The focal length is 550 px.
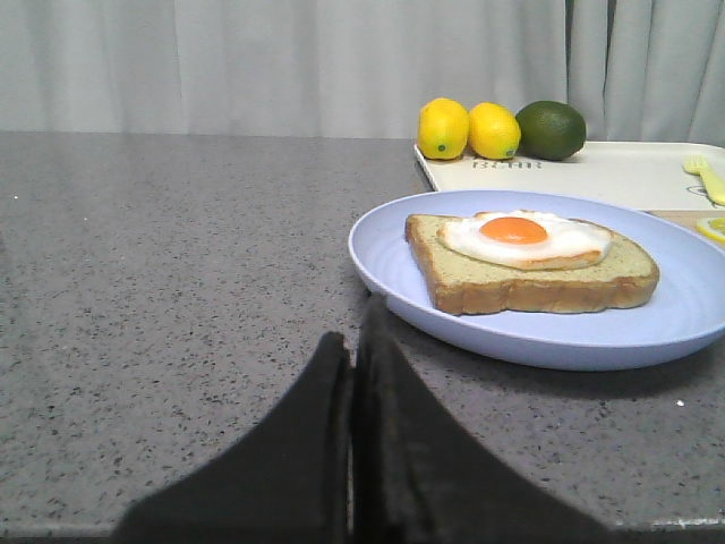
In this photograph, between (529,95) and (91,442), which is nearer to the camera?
(91,442)

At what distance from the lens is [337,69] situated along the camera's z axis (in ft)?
2.424

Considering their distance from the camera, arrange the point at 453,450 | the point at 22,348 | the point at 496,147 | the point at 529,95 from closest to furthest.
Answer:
the point at 453,450, the point at 22,348, the point at 496,147, the point at 529,95

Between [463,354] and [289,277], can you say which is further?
[289,277]

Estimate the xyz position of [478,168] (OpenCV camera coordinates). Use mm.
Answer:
(129, -88, 621)

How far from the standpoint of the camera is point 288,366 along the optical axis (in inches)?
10.68

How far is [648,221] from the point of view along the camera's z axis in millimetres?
388

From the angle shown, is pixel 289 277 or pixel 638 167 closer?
pixel 289 277

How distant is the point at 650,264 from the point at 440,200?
155 mm

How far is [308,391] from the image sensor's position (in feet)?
0.309

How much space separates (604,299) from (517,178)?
294 millimetres

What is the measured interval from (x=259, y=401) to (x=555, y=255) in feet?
0.607

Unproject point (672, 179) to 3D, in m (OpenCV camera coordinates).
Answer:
(0.326, -0.071, 0.591)

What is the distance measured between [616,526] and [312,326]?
6.74 inches

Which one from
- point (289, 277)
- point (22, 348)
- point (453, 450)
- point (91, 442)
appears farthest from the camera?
point (289, 277)

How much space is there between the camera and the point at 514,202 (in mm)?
438

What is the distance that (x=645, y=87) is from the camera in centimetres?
77.1

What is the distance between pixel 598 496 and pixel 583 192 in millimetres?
396

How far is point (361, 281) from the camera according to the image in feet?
1.181

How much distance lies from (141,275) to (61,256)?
7.1 centimetres

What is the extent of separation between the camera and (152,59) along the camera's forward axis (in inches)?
28.46

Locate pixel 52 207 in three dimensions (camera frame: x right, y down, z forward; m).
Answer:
(-0.267, -0.033, 0.481)

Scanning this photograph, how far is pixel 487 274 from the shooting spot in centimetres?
31.4
